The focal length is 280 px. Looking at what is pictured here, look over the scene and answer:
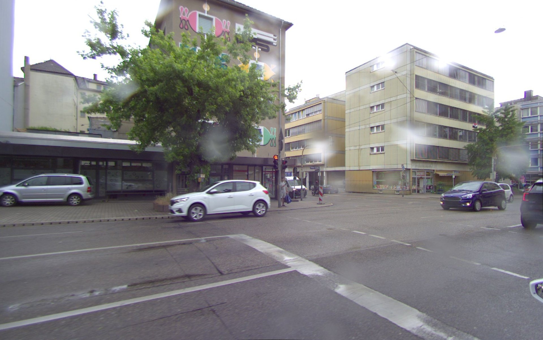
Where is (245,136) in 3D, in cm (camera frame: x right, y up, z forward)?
(-153, 185, 1538)

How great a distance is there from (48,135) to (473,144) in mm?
48831

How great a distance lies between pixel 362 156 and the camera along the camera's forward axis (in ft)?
142

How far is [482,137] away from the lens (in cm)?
3933

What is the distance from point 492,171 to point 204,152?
3469 centimetres

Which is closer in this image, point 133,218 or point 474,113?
point 133,218

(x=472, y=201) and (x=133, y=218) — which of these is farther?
(x=472, y=201)

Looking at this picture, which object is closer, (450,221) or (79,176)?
(450,221)

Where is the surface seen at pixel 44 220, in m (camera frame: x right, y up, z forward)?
(-8.22, -1.68, 9.98)

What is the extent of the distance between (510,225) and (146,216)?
12579 millimetres

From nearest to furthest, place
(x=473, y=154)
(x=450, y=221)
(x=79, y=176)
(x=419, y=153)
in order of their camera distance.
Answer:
(x=450, y=221) → (x=79, y=176) → (x=419, y=153) → (x=473, y=154)

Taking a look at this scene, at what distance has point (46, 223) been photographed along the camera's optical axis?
9356mm

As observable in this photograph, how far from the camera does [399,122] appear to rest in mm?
37707

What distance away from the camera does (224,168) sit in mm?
23312

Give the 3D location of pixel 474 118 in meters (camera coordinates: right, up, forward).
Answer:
(30.78, 7.89, 42.61)

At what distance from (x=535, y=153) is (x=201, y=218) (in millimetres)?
60635

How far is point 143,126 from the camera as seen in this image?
14.5 m

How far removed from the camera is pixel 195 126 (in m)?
13.4

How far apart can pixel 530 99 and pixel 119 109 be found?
6324 cm

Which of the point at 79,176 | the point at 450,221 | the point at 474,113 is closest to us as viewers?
the point at 450,221

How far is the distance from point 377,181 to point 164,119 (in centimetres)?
4063

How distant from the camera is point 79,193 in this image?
15.3 meters

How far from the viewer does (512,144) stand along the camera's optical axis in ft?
121
